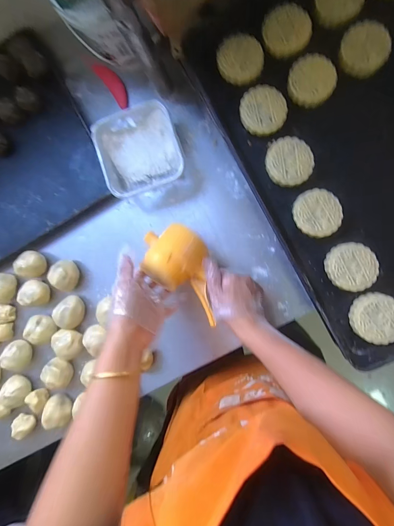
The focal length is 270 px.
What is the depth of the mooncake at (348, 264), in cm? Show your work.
Edges: (324, 267), (379, 267)
Actual size ≈ 8.6 cm
Apparent size = 379 - 324 = 55 px
Distance = focal length × actual size / apparent size = 270 × 8.6 / 55 = 42.2 cm
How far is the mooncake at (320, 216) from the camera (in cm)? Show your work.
Edges: (292, 213), (343, 213)
Actual size ≈ 8.1 cm
Apparent size = 343 - 292 = 51 px
Distance = focal length × actual size / apparent size = 270 × 8.1 / 51 = 42.9 cm
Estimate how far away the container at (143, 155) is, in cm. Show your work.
Edges: (124, 109), (154, 189)
Actual size ≈ 17.0 cm
Apparent size = √((154 - 124)² + (189 - 109)²) = 85 px
Distance = focal length × actual size / apparent size = 270 × 17.0 / 85 = 54.0 cm
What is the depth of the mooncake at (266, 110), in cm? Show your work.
Edges: (263, 84), (263, 136)
Actual size ≈ 8.2 cm
Apparent size = 136 - 84 = 52 px
Distance = focal length × actual size / apparent size = 270 × 8.2 / 52 = 42.6 cm
